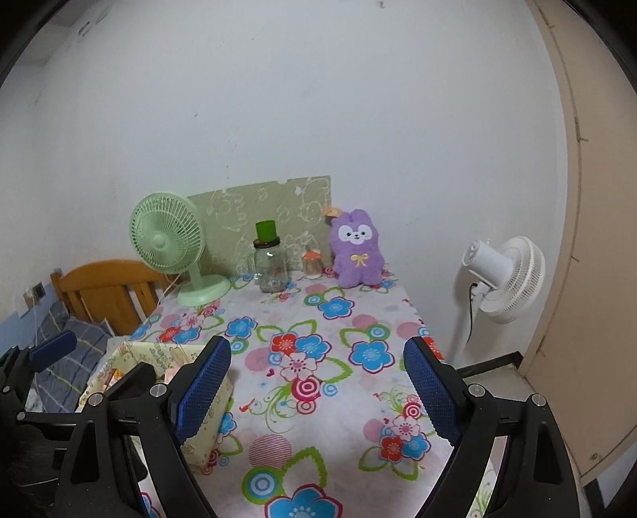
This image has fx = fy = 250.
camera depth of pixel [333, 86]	0.549 metres
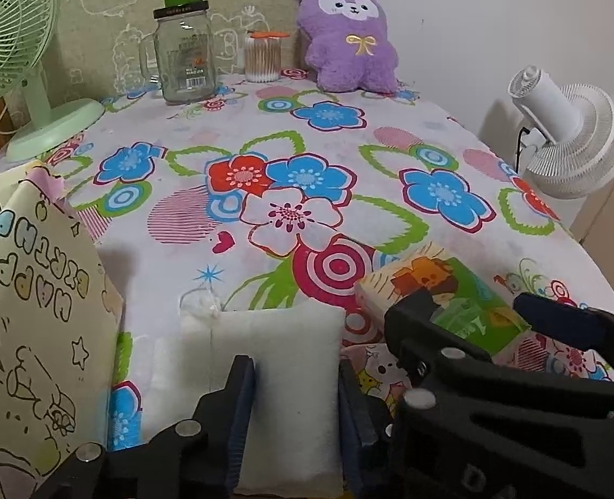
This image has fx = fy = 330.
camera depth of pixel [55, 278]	0.096 metres
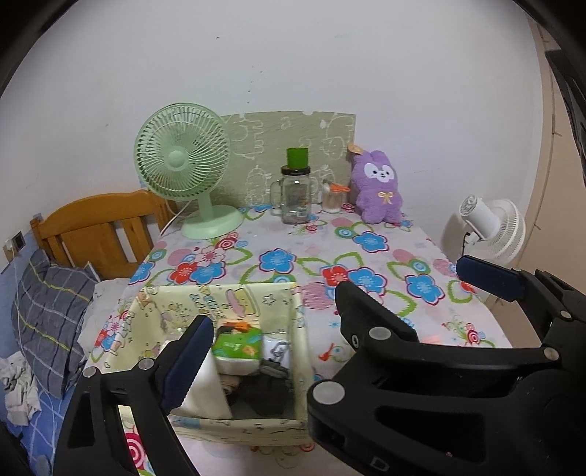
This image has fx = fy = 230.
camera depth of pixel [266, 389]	0.193 metres
